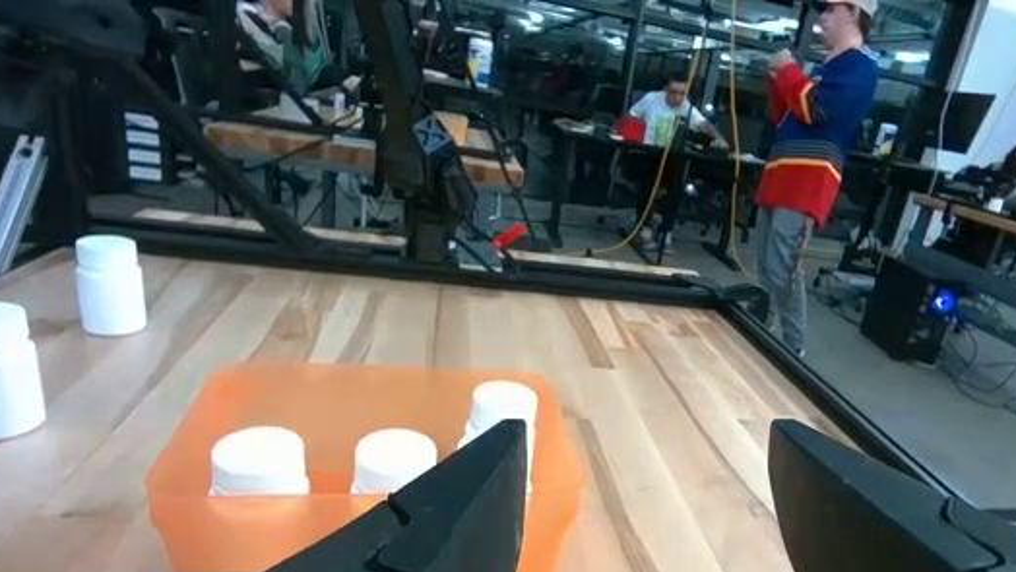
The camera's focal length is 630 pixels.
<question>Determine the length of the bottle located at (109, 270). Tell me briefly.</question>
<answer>0.078 m, roughly.</answer>
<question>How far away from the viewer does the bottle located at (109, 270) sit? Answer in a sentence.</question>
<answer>I'd say 0.471 m.</answer>
